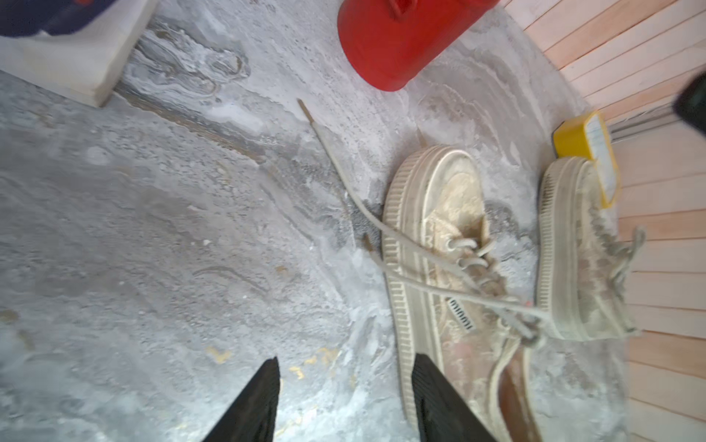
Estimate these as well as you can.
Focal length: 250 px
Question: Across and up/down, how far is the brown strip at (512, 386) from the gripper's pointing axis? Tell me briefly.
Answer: You'd move 11.8 cm to the right and 8.6 cm down.

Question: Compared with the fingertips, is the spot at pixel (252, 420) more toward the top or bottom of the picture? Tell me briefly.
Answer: The spot at pixel (252, 420) is nearer the bottom of the picture than the fingertips.

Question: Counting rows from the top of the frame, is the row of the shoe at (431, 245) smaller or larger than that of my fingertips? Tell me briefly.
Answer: The row number is smaller for the shoe at (431, 245).

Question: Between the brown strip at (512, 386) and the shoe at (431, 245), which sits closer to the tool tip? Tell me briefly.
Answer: Pretty sure it's the shoe.

